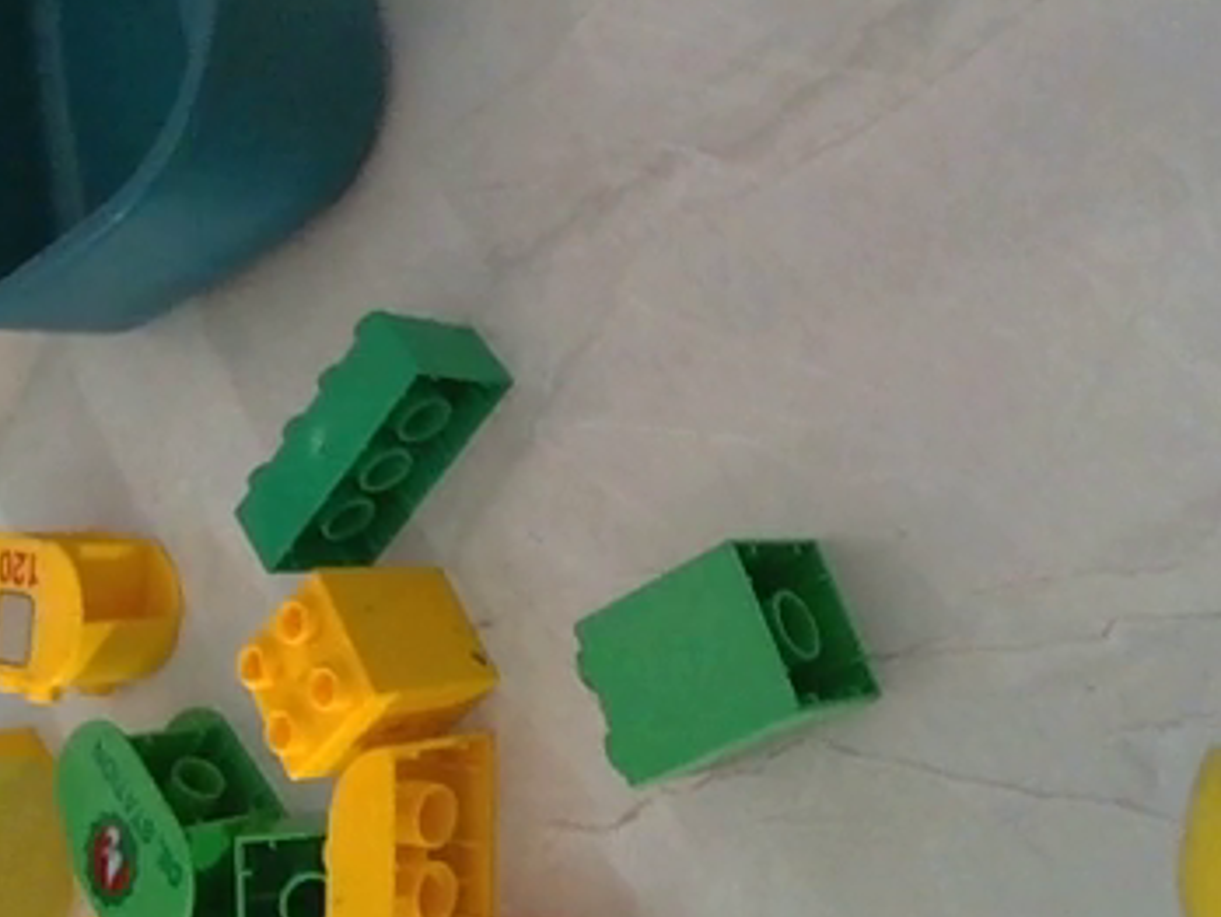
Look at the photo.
**Question:** Does the width of the yellow lego seen at 369,659 exceed 2 centimetres? Reply YES or NO.
**Answer:** YES

**Question:** Which side of the image should the yellow lego seen at 369,659 move toward to become horizontally centred?
**Answer:** right

